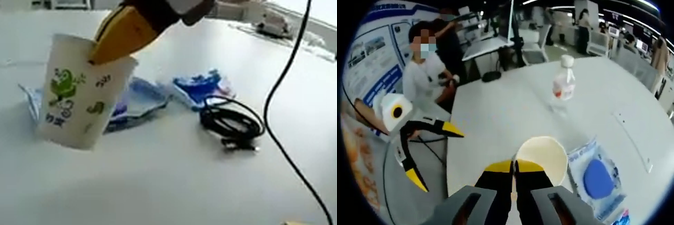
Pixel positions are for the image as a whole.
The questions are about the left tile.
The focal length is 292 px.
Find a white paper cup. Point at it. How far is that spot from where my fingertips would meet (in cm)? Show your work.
Where the fingertips would meet: pixel (130, 213), depth ≈ 12.4 cm
White paper cup: pixel (83, 96), depth ≈ 21.3 cm
Ahead = object depth − fingertip depth = 21.3 − 12.4 = 8.9 cm
Right of the fingertips ≈ -3.6 cm
Down from the fingertips ≈ -5.4 cm
Straight-line distance = √(ahead² + right² + down²) = √(8.9² + (-3.6)² + (-5.4)²) = 11.0 cm
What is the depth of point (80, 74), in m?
0.207
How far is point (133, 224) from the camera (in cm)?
24.5
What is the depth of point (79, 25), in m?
0.914
